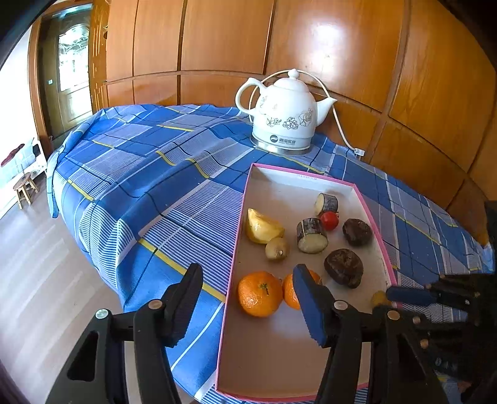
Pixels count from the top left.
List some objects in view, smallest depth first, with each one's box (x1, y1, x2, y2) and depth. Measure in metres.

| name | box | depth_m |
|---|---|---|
| orange fruit | [238, 271, 283, 317] | 0.146 |
| orange fruit | [283, 270, 322, 310] | 0.152 |
| small brown potato | [265, 237, 289, 260] | 0.193 |
| cut yam piece | [297, 218, 328, 254] | 0.201 |
| yellow fruit wedge | [245, 209, 285, 244] | 0.208 |
| red cherry tomato | [320, 211, 339, 231] | 0.240 |
| cut yam piece | [314, 193, 338, 217] | 0.249 |
| white electric kettle | [235, 69, 337, 155] | 0.353 |

